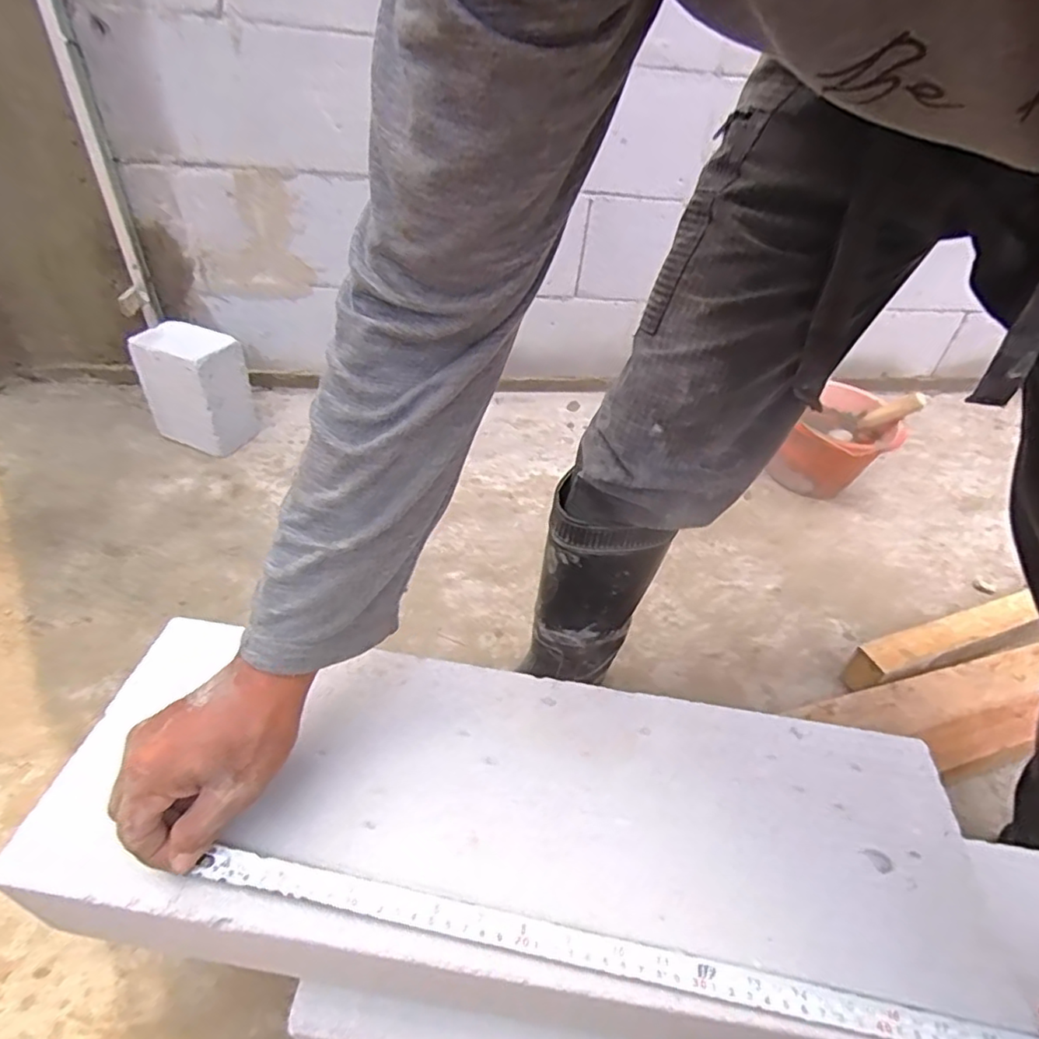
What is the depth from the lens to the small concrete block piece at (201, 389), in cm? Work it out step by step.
Edge pixels: (174, 321), (223, 457)
Real size across the view ≈ 26.2 cm
Size in pixels = √((223 − 174)² + (457 − 321)²) = 145 px
Focal length ≈ 610 px
Distance = focal length × real size ÷ size in pixels = 610 × 26.2 ÷ 145 = 110.2 cm
